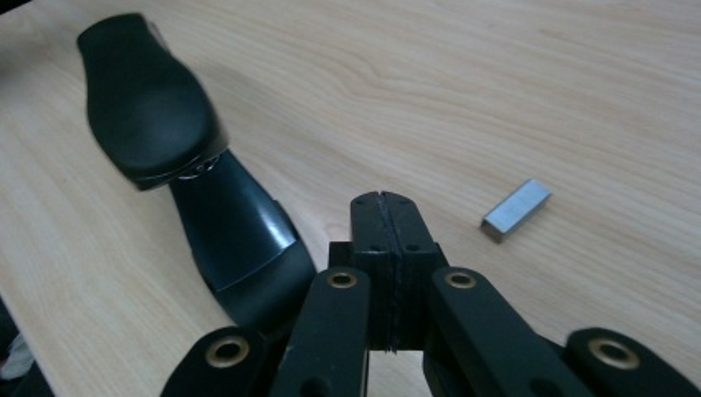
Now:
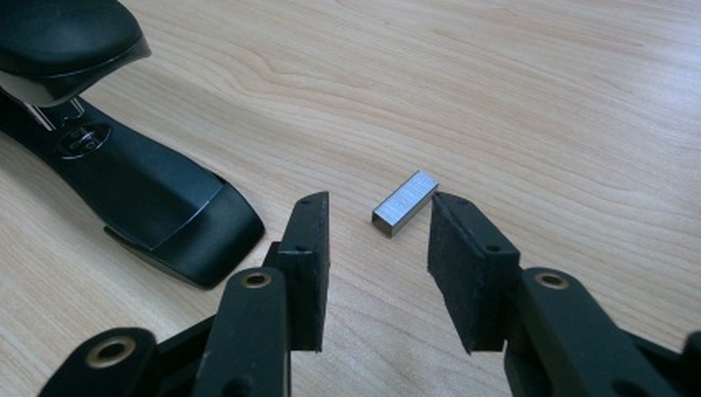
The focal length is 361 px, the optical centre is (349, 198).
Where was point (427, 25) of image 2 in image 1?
[534, 26]
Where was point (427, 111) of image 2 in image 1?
[535, 117]
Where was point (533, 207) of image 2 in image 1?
[657, 223]
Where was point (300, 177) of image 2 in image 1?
[408, 180]
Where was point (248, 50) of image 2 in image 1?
[354, 56]
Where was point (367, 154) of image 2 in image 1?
[474, 160]
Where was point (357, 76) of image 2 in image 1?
[461, 81]
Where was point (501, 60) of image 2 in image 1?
[619, 62]
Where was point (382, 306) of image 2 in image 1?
hidden
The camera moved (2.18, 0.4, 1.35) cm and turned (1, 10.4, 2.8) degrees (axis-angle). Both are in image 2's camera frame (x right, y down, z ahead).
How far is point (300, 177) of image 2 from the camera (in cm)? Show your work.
Same point in image 1: (408, 180)
Lens distortion: small
Corrected for the turn = (408, 180) rotated by (-1, -10.4, -2.8) degrees = (341, 185)
Disparity in x = 341 − 300 = 41 px
Pixels from centre = 341 − 349 = -8 px
Depth = (focal length × move right − pixels from centre × move ahead) ÷ disparity = (361 × 2.18 − (-8) × 1.35) ÷ 41 = (786.98 − (-10.8)) ÷ 41 = 797.78 ÷ 41 = 19.5 cm
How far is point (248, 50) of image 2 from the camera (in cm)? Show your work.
Same point in image 1: (354, 56)
Lens distortion: small
Corrected for the turn = (354, 56) rotated by (-1, -10.4, -2.8) degrees = (281, 63)
Disparity in x = 281 − 248 = 33 px
Pixels from centre = 281 − 349 = -68 px
Depth = (focal length × move right − pixels from centre × move ahead) ÷ disparity = (361 × 2.18 − (-68) × 1.35) ÷ 33 = (786.98 − (-91.8)) ÷ 33 = 878.78 ÷ 33 = 26.6 cm
